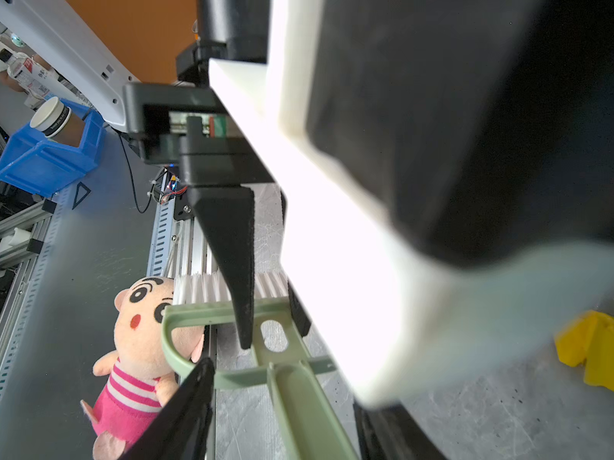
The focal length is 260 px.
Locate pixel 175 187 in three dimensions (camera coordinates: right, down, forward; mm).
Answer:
(-251, -77, 469)

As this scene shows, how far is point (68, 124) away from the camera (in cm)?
55.7

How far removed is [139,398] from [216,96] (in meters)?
0.331

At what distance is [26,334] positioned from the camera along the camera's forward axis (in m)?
0.470

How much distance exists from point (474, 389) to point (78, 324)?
58.9 cm

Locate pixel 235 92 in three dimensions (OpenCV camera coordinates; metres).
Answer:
(-0.017, -0.031, 0.060)

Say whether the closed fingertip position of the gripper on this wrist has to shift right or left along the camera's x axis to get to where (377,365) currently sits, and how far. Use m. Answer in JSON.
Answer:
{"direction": "right", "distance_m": 0.019}

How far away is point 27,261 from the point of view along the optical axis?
56.5 cm

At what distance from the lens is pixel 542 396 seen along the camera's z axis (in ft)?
0.757

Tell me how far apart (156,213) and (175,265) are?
0.126 m

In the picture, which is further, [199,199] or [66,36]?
[66,36]

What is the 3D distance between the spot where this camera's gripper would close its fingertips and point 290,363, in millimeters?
15

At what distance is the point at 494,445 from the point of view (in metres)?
0.228

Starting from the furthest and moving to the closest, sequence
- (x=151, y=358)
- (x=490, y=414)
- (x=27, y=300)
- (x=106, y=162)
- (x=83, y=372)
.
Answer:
(x=106, y=162)
(x=27, y=300)
(x=83, y=372)
(x=151, y=358)
(x=490, y=414)

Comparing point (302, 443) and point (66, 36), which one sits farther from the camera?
point (66, 36)

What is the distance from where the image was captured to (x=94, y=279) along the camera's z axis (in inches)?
18.16

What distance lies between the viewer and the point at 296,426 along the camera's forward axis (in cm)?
8.7

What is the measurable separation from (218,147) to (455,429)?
0.287 meters

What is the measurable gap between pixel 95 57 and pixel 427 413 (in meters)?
0.485

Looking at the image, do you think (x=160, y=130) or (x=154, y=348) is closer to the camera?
(x=160, y=130)

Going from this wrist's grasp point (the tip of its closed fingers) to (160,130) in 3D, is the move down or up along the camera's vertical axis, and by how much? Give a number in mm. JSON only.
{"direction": "up", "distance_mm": 78}

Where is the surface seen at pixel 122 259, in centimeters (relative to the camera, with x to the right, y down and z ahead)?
(-34.7, 5.2, 45.5)

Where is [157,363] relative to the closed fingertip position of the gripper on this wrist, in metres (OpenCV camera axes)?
(-0.156, 0.091, 0.182)

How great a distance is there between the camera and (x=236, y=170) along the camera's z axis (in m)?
0.082

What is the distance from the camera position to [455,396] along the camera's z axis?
24.6 centimetres

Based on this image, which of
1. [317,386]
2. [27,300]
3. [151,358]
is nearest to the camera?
[317,386]

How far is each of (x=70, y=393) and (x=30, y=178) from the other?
0.510m
